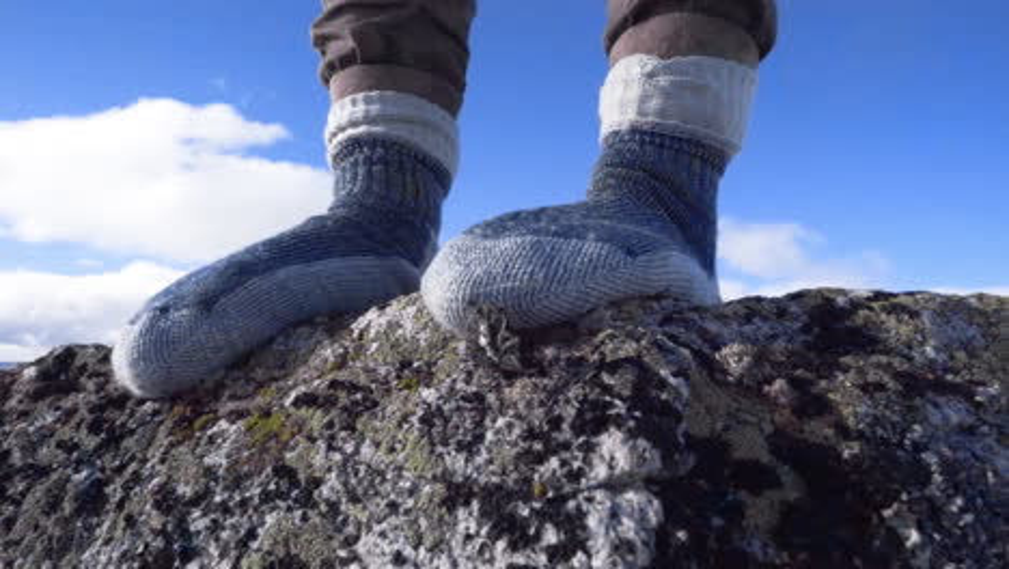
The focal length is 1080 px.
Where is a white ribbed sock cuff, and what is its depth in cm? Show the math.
Position in the image: (680, 98)
Edges: (600, 91), (751, 102)
Apparent size = √((751 − 600)² + (102 − 91)²) = 151 px
Actual size ≈ 10.9 cm
Depth = focal length × actual size / apparent size = 1080 × 10.9 / 151 = 78.0 cm
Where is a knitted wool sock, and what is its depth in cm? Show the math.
Position in the image: (307, 253)
Edges: (134, 391), (453, 132)
Apparent size = √((453 − 134)² + (391 − 132)²) = 411 px
Actual size ≈ 31.9 cm
Depth = focal length × actual size / apparent size = 1080 × 31.9 / 411 = 83.8 cm
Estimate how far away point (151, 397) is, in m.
0.74
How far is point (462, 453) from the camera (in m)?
0.57
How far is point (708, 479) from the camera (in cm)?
54.6
